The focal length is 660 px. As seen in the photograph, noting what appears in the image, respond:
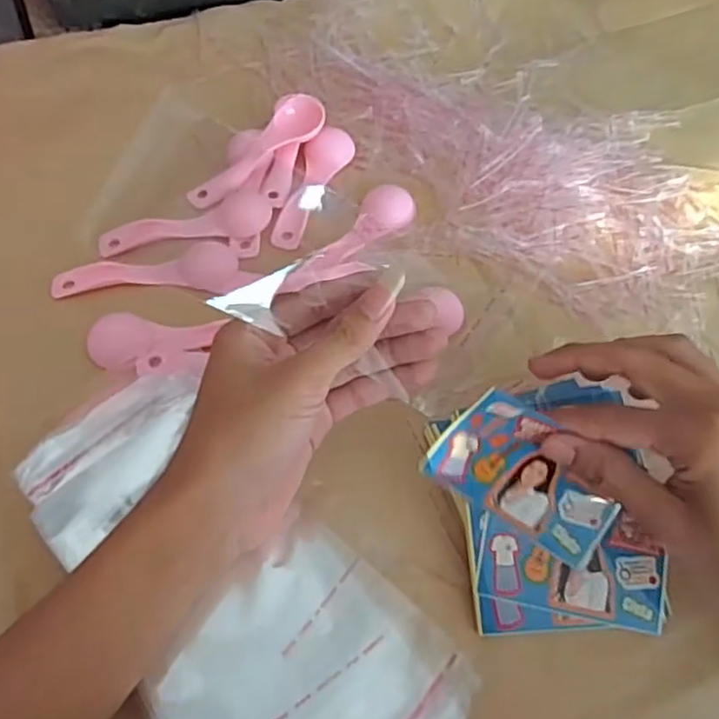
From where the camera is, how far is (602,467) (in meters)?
0.301

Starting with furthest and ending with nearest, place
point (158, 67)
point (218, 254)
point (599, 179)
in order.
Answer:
1. point (158, 67)
2. point (599, 179)
3. point (218, 254)

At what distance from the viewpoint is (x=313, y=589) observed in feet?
0.968

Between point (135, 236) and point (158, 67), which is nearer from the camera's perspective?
point (135, 236)

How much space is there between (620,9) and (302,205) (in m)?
0.399

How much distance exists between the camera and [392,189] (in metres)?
0.448

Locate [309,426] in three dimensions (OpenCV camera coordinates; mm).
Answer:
(-21, 27, 275)

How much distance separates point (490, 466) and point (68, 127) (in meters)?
0.394

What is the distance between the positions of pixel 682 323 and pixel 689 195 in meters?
0.122

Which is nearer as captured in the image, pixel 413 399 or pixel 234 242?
pixel 413 399

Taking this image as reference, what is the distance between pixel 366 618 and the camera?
0.953 feet

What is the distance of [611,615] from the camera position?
32.8 centimetres

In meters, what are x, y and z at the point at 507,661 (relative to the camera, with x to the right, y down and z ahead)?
(0.067, 0.138, 0.316)

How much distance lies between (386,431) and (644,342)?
143 mm

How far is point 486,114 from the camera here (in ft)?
1.520

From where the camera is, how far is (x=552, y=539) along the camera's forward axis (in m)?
0.330

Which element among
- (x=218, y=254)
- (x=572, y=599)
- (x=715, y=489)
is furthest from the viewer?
(x=218, y=254)

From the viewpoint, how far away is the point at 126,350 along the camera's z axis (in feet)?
1.218

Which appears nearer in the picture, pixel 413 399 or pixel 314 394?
pixel 314 394

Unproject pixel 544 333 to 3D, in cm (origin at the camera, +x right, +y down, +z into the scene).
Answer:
(11.3, -1.7, 40.8)

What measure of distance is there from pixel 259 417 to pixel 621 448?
15.9cm

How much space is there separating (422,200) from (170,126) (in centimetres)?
20.4

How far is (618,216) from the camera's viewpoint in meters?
0.454
